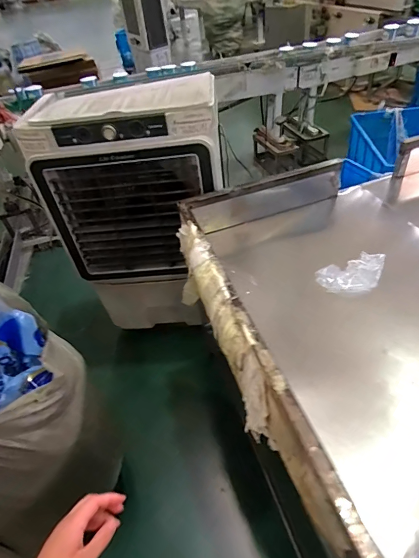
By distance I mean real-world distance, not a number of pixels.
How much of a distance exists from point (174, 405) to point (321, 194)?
1151 millimetres

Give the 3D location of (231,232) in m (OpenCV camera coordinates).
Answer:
(0.080, -0.171, 1.334)

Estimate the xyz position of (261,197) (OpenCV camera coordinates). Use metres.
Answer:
(0.187, -0.291, 1.291)

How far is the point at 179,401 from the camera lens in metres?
1.740

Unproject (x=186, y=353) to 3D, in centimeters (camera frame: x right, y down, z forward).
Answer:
(-11.4, 37.6, 183.5)

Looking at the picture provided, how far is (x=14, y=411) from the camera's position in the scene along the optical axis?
2.479 ft

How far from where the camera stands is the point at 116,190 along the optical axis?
138.5 centimetres

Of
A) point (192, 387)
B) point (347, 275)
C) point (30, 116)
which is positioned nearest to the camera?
point (347, 275)

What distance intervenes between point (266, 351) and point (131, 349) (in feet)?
4.082

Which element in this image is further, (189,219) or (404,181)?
(404,181)

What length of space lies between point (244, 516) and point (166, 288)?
3.130 feet

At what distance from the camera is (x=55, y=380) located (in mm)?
819

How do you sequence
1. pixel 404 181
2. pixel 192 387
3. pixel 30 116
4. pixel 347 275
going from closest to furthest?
pixel 347 275 → pixel 30 116 → pixel 404 181 → pixel 192 387

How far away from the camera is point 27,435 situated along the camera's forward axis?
807 millimetres

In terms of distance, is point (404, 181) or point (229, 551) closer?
point (229, 551)

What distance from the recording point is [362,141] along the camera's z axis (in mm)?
2506

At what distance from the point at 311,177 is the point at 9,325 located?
105.7 cm

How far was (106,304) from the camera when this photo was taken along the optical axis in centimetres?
172.0

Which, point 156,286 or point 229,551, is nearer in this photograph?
point 229,551

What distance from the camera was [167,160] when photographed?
4.242ft

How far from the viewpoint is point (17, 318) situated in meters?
0.876

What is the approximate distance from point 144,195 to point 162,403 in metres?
0.990

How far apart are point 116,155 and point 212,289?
24.71 inches
